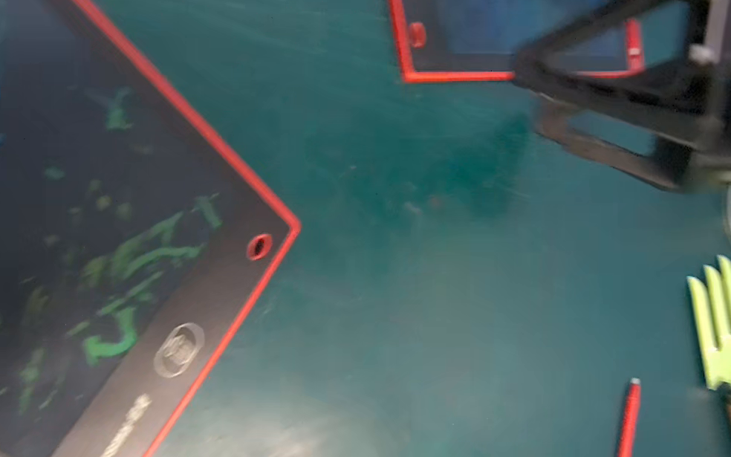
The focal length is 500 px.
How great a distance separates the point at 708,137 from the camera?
198mm

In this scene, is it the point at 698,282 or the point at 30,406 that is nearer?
the point at 30,406

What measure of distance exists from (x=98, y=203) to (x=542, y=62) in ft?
0.625

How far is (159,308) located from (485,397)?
0.187 m

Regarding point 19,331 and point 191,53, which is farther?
point 191,53

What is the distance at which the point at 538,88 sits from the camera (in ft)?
0.764

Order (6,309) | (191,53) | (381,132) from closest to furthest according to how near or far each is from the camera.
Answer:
(6,309)
(191,53)
(381,132)

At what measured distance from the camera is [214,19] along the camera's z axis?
0.203 meters

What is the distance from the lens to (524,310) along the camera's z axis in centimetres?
30.7

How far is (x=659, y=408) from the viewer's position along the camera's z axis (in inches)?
15.37

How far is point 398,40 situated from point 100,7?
0.456 feet

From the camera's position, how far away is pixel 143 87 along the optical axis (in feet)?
0.599

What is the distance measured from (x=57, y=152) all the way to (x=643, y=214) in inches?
14.87

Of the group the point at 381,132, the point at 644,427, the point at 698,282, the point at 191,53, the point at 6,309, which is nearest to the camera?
the point at 6,309

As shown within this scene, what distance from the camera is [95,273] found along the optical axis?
166mm

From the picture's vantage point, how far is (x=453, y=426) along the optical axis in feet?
0.873

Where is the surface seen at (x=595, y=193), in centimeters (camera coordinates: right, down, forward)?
(14.7, -1.9, 35.5)

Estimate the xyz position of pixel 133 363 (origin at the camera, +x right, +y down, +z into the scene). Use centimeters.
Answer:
(-8.6, 4.7, 17.1)

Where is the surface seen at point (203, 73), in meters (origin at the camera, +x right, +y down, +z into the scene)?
(-0.066, -0.057, 0.198)

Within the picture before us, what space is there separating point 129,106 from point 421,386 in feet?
0.596

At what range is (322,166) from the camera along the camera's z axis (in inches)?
9.00

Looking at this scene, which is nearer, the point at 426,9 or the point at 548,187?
the point at 426,9

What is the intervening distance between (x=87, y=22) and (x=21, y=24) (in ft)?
0.069
